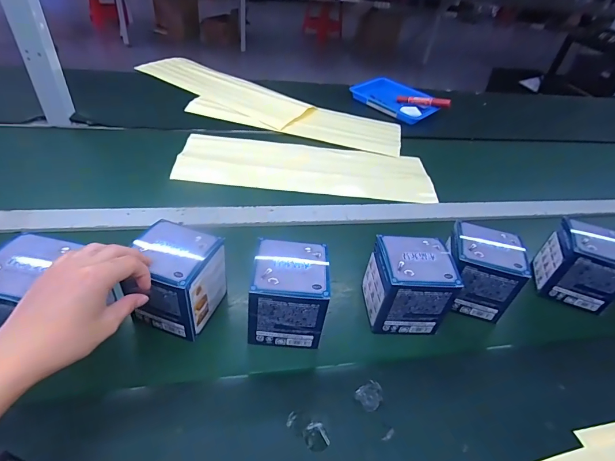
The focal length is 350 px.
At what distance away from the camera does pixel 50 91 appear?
0.649 meters

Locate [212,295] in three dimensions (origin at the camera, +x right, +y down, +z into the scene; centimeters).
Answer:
(-11.0, 7.6, 40.7)

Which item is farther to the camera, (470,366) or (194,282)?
(470,366)

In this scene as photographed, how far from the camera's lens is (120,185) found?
65.2cm

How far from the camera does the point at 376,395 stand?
0.367m

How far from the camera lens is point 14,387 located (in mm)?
225

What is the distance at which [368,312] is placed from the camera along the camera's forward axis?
448 mm

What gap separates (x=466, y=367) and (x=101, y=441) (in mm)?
391

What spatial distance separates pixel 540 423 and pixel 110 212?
2.012 ft

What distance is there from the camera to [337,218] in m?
0.596

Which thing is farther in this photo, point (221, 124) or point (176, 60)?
point (176, 60)

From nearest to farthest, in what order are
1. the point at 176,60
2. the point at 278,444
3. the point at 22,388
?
the point at 22,388 < the point at 278,444 < the point at 176,60

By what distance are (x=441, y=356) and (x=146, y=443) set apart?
1.088ft

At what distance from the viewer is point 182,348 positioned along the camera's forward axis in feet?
1.336

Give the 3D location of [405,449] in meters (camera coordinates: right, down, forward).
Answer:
(0.093, 0.208, 0.333)

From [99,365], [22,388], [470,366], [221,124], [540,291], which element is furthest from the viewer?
[221,124]

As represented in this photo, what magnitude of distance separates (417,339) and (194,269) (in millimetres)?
276

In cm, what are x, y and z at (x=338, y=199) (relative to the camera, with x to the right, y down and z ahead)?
(5.7, -5.6, 64.0)

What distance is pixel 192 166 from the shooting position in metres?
0.650

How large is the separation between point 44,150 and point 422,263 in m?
0.688

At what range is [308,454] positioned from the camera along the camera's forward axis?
12.64 inches

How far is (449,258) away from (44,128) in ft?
2.517

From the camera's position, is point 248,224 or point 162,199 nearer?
point 248,224
